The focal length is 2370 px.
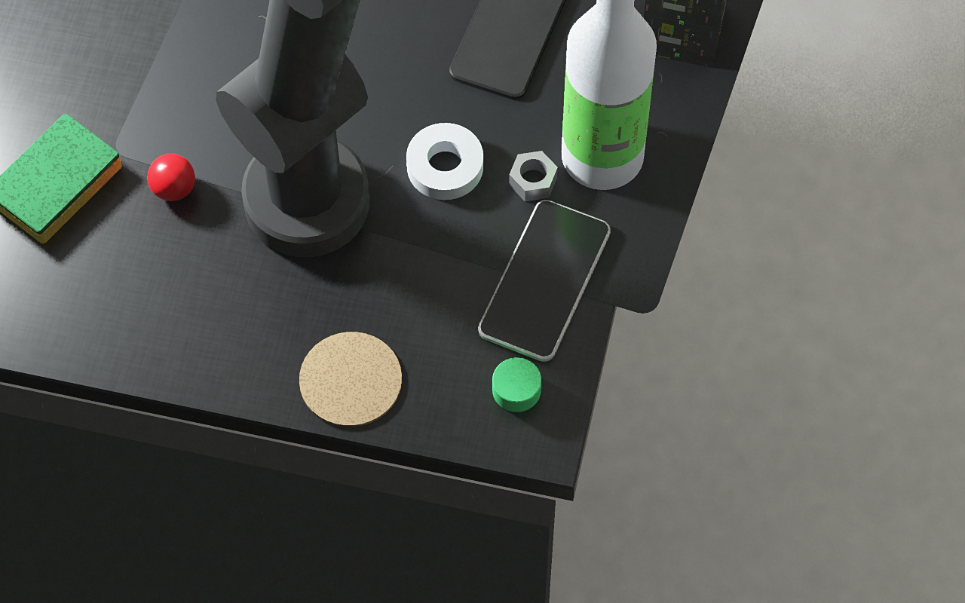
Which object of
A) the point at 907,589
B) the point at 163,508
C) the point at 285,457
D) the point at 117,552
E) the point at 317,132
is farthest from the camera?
the point at 907,589

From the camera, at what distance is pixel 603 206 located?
215.7 cm

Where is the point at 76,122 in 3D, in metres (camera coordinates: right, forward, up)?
(-0.371, 2.170, 0.164)

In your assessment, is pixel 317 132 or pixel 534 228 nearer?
pixel 317 132

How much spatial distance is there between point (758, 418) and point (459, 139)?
845 mm

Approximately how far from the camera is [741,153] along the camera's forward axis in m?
3.040

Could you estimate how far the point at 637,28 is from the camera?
197.5cm

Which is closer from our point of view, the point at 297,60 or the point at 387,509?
the point at 387,509

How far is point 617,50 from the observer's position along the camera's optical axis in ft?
6.483

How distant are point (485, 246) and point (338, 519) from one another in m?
0.524

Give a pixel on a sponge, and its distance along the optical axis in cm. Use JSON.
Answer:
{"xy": [56, 178], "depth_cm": 214.4}

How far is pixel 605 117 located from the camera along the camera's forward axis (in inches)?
80.68

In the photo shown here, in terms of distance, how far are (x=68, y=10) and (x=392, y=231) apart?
39.2 cm

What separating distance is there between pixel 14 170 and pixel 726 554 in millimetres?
1051

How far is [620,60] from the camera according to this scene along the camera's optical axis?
1.983 meters

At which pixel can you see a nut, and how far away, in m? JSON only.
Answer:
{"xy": [533, 164], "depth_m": 2.165}

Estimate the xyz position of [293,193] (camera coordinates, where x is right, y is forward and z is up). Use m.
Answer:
(-0.165, 2.073, 0.095)

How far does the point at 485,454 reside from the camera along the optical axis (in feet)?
6.725

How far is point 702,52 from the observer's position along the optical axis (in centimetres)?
220.2
